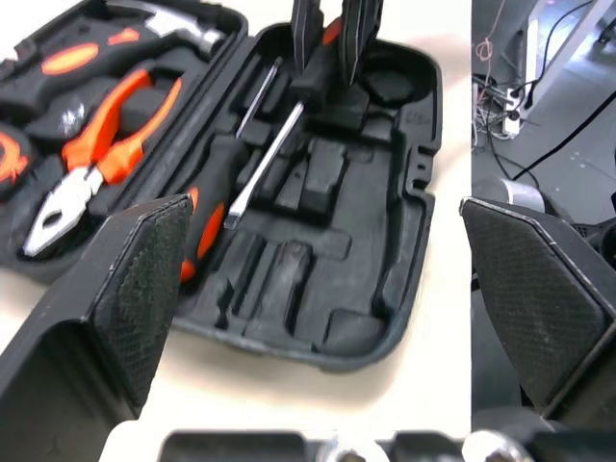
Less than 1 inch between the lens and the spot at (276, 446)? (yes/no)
no
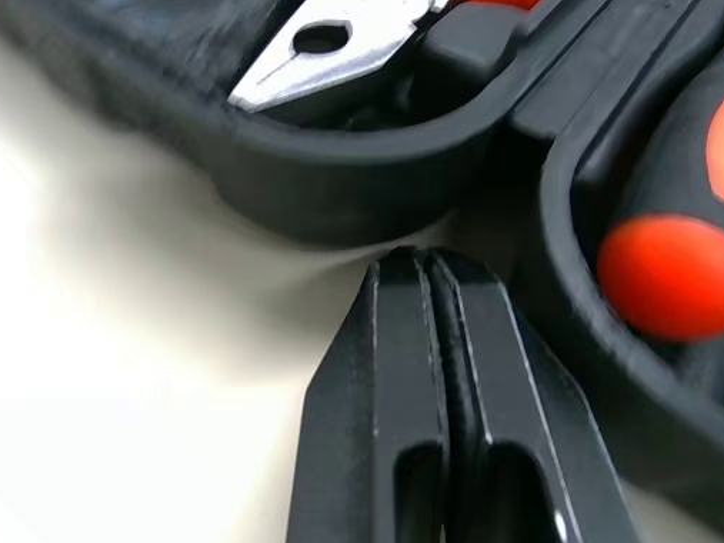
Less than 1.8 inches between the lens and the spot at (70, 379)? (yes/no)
no
